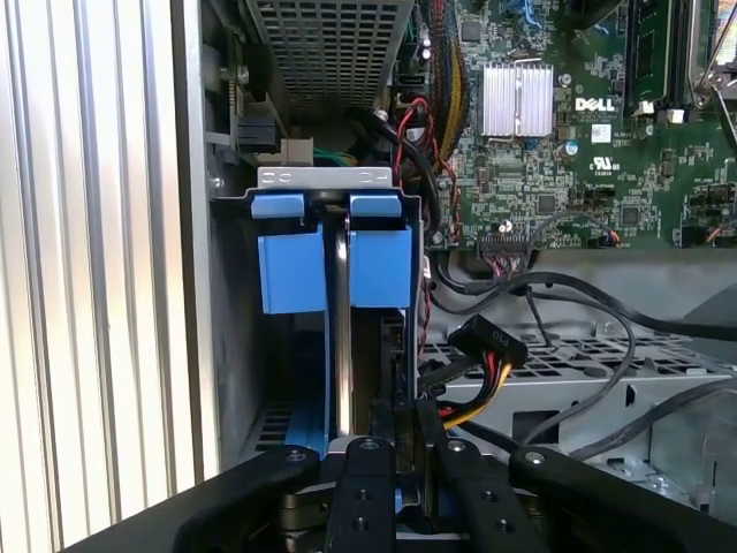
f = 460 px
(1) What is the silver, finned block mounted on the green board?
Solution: A heatsink
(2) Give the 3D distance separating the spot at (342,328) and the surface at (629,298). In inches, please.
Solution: 9.9 in
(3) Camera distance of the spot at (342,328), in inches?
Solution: 6.3 in
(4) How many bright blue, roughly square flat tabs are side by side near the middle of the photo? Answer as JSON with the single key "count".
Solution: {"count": 2}
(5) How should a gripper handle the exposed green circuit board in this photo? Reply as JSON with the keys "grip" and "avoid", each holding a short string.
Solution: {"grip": "hold only by the edges, gently", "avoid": "pressing on components or discharging static into the board"}
